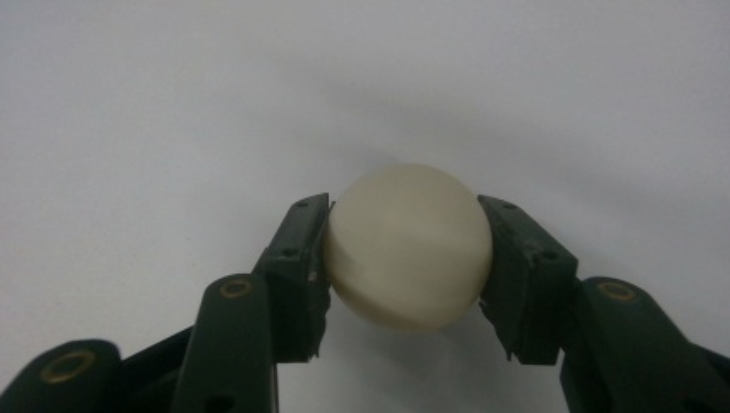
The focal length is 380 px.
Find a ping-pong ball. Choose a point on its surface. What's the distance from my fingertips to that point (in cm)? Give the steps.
Where the fingertips would meet: at (394, 227), depth ≈ 11.2 cm
Ping-pong ball: at (439, 253), depth ≈ 7.8 cm
Ahead = object depth - fingertip depth = 7.8 - 11.2 = -3.4 cm
Right of the fingertips ≈ 0.7 cm
Down from the fingertips ≈ 0.3 cm
Total distance = √(ahead² + right² + down²) = √((-3.4)² + 0.7² + 0.3²) = 3.5 cm
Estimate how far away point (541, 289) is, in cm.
7.0
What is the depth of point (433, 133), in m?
0.149
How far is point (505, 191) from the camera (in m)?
0.139
